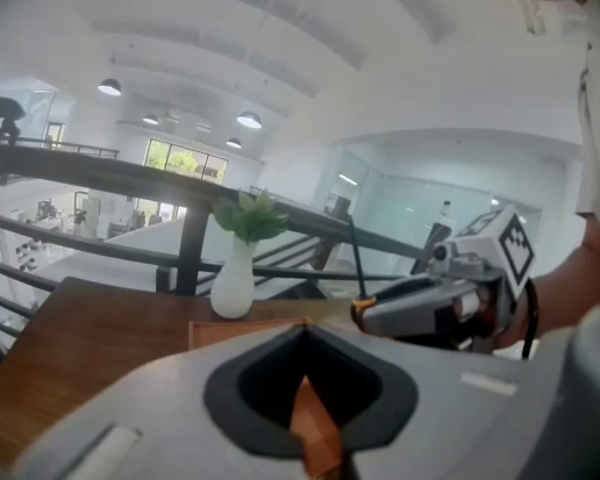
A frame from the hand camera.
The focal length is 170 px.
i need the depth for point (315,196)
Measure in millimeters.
approximately 3534 mm
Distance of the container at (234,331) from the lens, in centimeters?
approximately 28.6 cm
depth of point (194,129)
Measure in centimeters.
approximately 486.0 cm
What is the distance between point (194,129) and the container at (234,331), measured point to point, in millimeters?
approximately 6933 mm
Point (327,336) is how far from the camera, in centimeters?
approximately 9.3 cm
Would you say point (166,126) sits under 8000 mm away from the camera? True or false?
true
